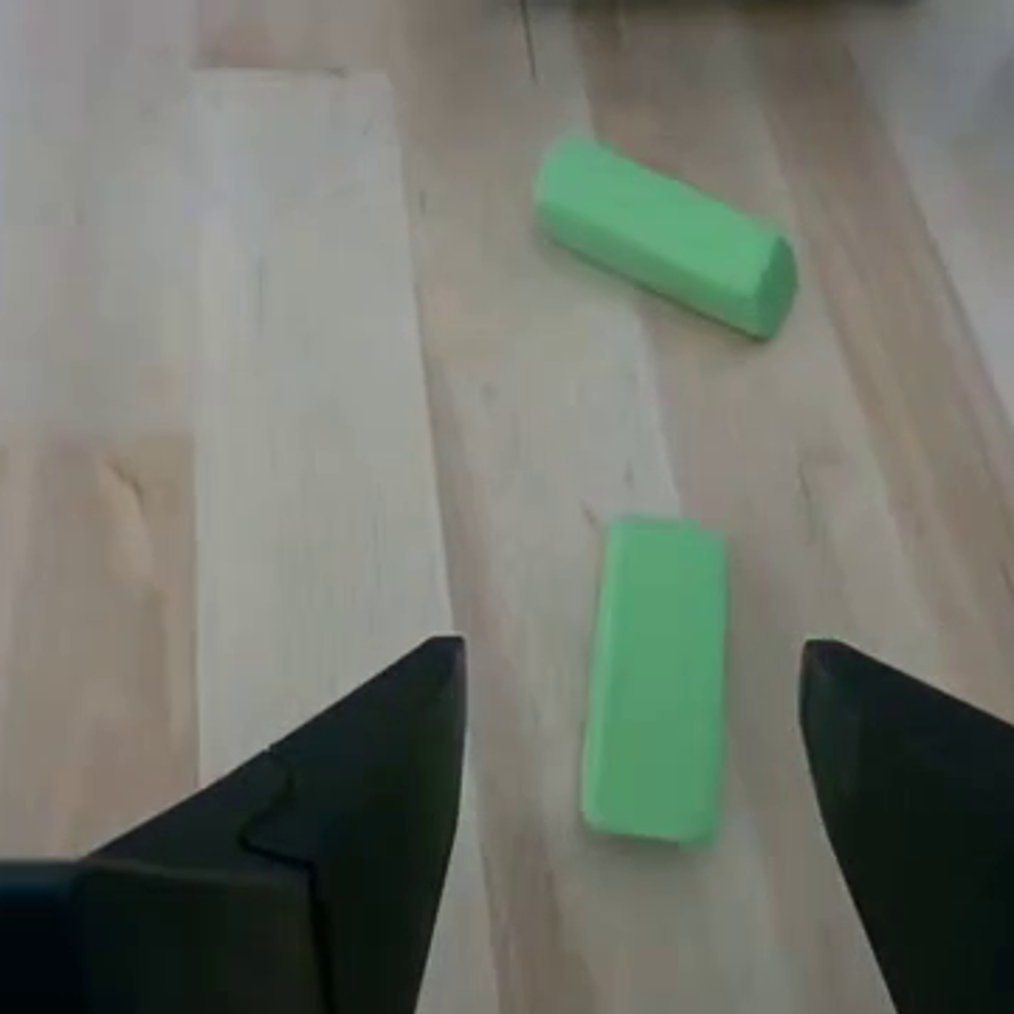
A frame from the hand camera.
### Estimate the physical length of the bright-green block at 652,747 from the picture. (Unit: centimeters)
5.8 cm

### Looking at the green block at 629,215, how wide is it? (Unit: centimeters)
2.4 cm

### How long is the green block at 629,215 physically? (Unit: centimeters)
6.1 cm

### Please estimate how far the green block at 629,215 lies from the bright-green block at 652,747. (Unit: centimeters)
10.9 cm

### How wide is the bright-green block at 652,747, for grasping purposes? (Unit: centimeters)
2.4 cm

